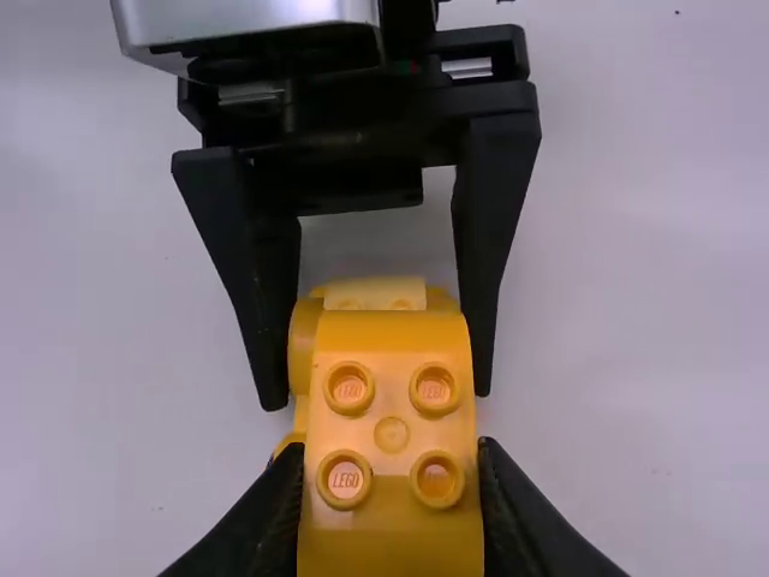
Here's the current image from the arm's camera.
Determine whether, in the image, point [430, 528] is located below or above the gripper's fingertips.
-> Below.
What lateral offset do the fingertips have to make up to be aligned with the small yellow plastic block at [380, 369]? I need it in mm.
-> 2 mm to the left.
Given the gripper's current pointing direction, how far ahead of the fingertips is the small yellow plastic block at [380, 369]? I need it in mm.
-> 6 mm.
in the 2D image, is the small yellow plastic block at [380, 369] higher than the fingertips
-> Yes.
